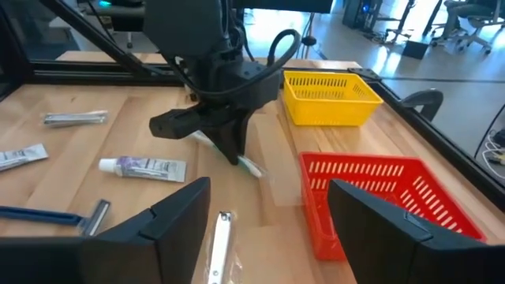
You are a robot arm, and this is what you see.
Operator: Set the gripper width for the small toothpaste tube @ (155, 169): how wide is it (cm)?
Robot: Approx. 2.4 cm
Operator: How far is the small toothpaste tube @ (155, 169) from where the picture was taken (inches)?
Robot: Approx. 12.5 in
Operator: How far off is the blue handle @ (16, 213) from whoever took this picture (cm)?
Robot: Approx. 26.0 cm
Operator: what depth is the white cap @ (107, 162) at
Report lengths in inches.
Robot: Approx. 12.2 in
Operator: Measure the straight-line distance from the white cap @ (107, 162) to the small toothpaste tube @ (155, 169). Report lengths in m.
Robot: Approx. 0.057 m
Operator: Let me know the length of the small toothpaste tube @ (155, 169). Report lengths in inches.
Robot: Approx. 4.1 in
